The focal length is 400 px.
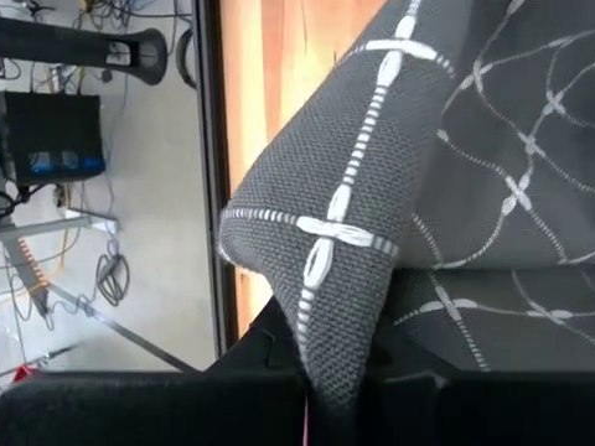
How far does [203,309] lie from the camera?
210.4 cm

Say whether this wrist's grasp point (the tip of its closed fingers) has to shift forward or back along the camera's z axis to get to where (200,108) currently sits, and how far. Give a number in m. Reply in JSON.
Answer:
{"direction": "forward", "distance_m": 0.296}

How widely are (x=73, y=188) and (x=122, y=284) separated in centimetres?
85.4

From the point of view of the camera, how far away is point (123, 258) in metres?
2.572

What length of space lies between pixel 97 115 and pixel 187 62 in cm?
98.1

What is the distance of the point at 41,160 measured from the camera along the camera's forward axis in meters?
2.230

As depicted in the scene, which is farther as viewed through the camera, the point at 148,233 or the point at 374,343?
the point at 148,233

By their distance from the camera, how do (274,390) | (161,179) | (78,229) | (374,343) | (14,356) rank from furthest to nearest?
(14,356) → (78,229) → (161,179) → (374,343) → (274,390)

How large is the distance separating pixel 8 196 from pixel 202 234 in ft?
4.148

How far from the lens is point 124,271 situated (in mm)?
2589

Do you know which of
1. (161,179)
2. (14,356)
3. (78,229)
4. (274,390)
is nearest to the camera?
(274,390)

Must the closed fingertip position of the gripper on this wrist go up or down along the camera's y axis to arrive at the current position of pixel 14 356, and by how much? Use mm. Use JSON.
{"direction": "down", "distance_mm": 1362}

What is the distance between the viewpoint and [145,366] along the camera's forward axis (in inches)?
102.33

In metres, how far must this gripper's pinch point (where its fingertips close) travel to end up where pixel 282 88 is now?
0.284

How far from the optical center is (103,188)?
2574mm

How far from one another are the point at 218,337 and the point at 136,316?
2402 mm

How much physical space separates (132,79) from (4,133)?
30.03 inches

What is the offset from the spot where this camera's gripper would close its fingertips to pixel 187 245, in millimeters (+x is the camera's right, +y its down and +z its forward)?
(-587, 102, 1988)

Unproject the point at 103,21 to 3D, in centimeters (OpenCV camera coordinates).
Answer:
(-110.2, -114.5, 219.6)

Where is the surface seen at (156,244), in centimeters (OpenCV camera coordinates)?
(-82.2, 12.7, 228.4)

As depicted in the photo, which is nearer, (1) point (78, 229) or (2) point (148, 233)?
(2) point (148, 233)

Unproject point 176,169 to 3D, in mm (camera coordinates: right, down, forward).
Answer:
(-626, -278, 2033)

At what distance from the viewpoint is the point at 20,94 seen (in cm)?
210.5

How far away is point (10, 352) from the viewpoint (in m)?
3.909

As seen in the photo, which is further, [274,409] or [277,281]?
[277,281]

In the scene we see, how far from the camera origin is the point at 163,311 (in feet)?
7.763
